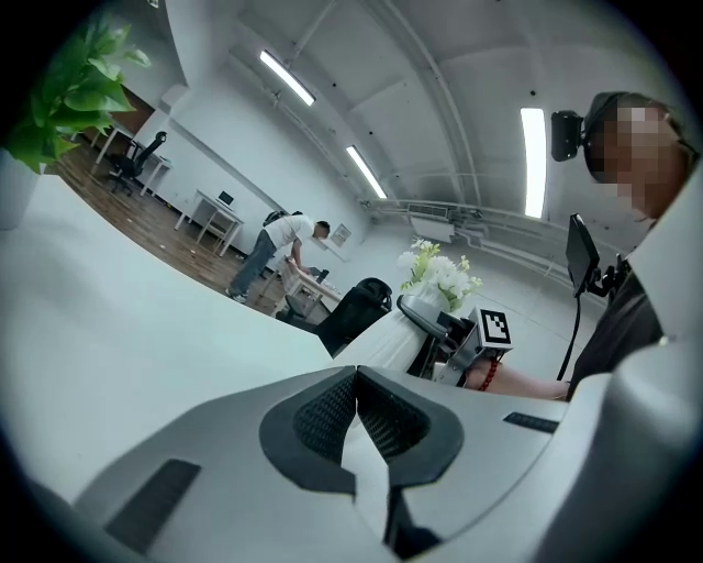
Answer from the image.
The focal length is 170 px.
**Question:** Estimate the camera's range to the spot at (238, 148).
**Answer:** From the viewpoint of this photo, the spot at (238, 148) is 2.55 m away.

**Question:** What depth would a depth sensor at the camera report for the spot at (314, 154)?
**Answer:** The spot at (314, 154) has a depth from the camera of 3.42 m.

**Question:** how far between the spot at (465, 198) and the spot at (312, 161)
**Answer:** The straight-line distance between the spot at (465, 198) and the spot at (312, 161) is 3.51 m.

**Question:** Please identify which of the spot at (312, 161) and the spot at (498, 278) is nearest the camera.
**Answer:** Of the spot at (312, 161) and the spot at (498, 278), nearest the camera position is the spot at (498, 278).

**Question:** Not the pixel distance, the real one: how far is the spot at (348, 276) from the spot at (238, 148)?
**Answer:** The distance from the spot at (348, 276) to the spot at (238, 148) is 4.10 m.

**Question:** Which of the spot at (465, 198) and the spot at (348, 276) is at the front, depth-wise?
**Answer:** Of the spot at (465, 198) and the spot at (348, 276), the lower depth value goes to the spot at (465, 198).

**Question:** Can you tell if the spot at (500, 247) is more than 1.5 m away from the camera?
**Answer:** Yes

**Question:** How far would I have to move to get from the spot at (314, 154) to the spot at (498, 278) in a straight line?
**Answer:** Taking depth into account, the spot at (314, 154) and the spot at (498, 278) are 4.75 m apart.

